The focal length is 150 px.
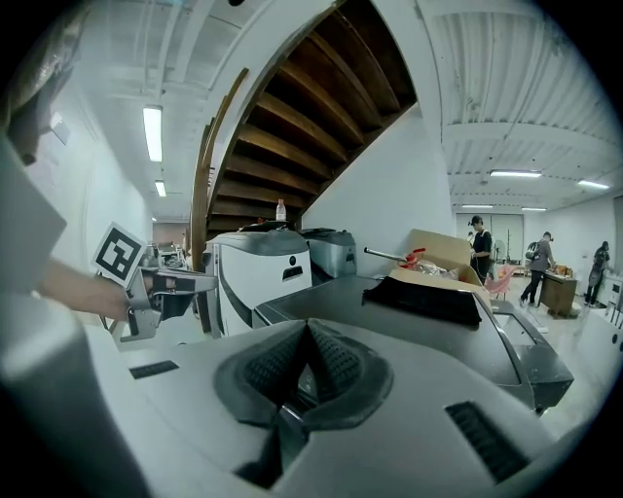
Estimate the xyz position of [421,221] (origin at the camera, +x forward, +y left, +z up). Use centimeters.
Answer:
(119.0, -103.8, 24.6)

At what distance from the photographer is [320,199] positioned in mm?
1844

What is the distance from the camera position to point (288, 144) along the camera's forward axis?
1160 millimetres

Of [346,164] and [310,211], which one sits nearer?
[346,164]

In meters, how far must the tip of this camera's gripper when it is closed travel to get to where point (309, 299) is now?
0.362

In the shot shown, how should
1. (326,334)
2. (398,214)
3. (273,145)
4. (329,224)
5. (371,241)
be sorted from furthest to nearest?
(329,224) → (371,241) → (398,214) → (273,145) → (326,334)

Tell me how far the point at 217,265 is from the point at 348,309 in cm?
72.6

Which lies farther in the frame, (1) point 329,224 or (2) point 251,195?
(1) point 329,224

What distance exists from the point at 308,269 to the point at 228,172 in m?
1.056

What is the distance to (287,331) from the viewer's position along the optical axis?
9.0 cm

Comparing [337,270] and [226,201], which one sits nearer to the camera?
[337,270]

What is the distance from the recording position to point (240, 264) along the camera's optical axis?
2.119 ft

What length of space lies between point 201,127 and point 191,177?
185.4cm

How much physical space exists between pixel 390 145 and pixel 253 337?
1.812 metres

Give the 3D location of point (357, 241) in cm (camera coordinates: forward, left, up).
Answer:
(161.8, -52.8, 6.4)

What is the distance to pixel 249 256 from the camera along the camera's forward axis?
2.105ft

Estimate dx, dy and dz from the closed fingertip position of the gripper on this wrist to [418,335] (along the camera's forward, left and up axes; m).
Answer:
(0.129, -0.226, -0.127)

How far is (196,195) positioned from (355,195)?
1689 mm

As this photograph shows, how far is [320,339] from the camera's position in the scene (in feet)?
0.291

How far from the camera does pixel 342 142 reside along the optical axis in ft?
4.439

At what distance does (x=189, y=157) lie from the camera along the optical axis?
196.7 cm

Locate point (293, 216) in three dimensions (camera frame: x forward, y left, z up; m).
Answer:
(2.108, 0.255, 0.452)

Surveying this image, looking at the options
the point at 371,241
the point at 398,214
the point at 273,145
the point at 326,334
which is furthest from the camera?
the point at 371,241

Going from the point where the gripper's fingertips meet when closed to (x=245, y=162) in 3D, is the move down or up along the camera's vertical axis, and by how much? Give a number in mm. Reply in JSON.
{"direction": "up", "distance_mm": 790}

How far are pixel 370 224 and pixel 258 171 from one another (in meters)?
1.237

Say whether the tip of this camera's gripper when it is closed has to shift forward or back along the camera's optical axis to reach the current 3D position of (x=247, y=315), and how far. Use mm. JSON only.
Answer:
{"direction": "forward", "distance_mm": 532}

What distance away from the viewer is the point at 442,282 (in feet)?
1.701
